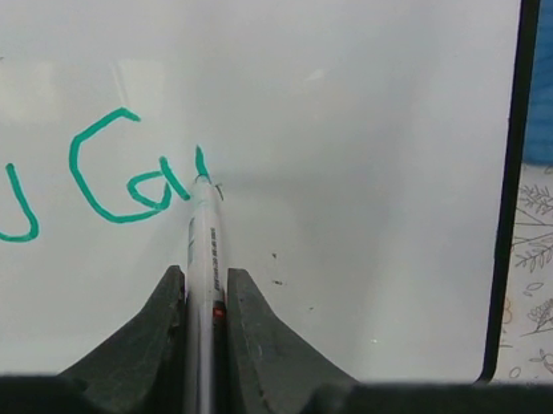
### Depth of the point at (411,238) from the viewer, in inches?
8.9

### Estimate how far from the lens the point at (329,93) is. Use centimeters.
19.4

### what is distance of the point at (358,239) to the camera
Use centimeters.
22.5

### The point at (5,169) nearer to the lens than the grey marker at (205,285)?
no

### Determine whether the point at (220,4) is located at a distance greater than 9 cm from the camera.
yes

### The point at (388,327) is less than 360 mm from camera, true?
yes

